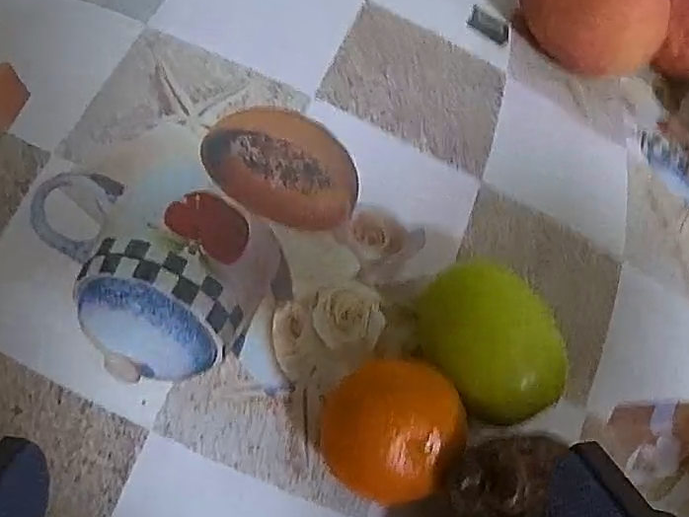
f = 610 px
Prompt: Is the small orange @ x=391, y=440 more than 2 centimeters wide from edge to edge? True or false?
Response: true

Prompt: If the small orange @ x=391, y=440 marks the destination, how far should the green fruit @ x=490, y=333 travel left/right, up/down and forward/back as the camera sees it?
Response: left by 2.9 centimeters, down by 2.4 centimeters, back by 1.4 centimeters

